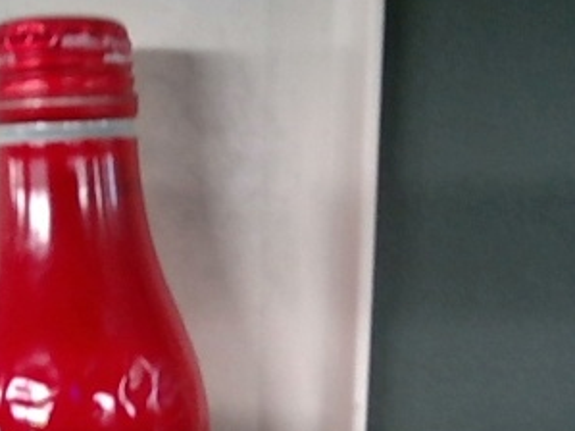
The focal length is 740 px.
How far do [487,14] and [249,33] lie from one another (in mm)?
56

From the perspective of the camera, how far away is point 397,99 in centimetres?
18.3

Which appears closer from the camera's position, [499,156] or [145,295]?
[145,295]

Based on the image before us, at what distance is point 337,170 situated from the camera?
18.2cm

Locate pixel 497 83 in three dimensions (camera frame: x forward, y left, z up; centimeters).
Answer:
(18.4, -4.9, 3.1)

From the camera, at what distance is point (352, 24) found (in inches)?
7.06

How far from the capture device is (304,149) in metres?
0.181

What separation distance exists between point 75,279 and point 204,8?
8.0 centimetres

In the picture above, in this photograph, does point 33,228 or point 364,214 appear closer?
point 33,228

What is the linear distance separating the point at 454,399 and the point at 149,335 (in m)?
0.092

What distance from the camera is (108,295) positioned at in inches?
5.08

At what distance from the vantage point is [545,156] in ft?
0.610

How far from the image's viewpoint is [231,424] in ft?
0.607

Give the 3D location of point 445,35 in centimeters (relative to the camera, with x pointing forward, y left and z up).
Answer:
(18.2, -3.7, 4.2)

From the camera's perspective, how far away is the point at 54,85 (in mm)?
129

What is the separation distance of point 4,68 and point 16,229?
0.095ft

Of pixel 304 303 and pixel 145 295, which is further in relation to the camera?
pixel 304 303

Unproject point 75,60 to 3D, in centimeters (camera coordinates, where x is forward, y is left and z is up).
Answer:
(13.0, 3.7, 2.7)

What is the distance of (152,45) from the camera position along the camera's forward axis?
17.7 centimetres

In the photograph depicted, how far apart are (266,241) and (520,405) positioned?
7.7 cm

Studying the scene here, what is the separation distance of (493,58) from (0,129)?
115mm
